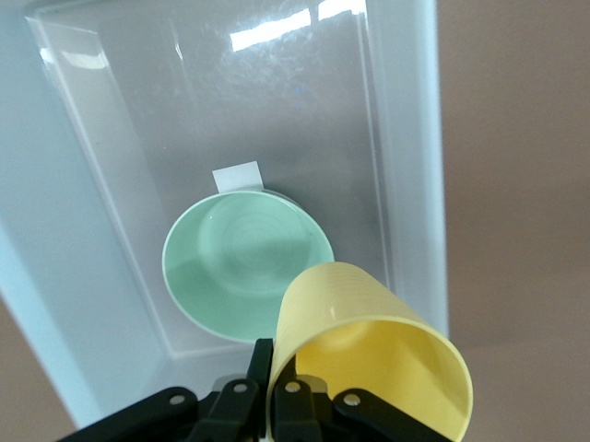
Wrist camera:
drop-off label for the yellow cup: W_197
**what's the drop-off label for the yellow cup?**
the drop-off label for the yellow cup is W_197.

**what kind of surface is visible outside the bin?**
it's a plain brownish surface.

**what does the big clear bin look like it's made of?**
translucent plastic

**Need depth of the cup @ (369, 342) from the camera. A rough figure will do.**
20 centimetres.

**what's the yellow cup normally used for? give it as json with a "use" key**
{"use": "holding drinks"}

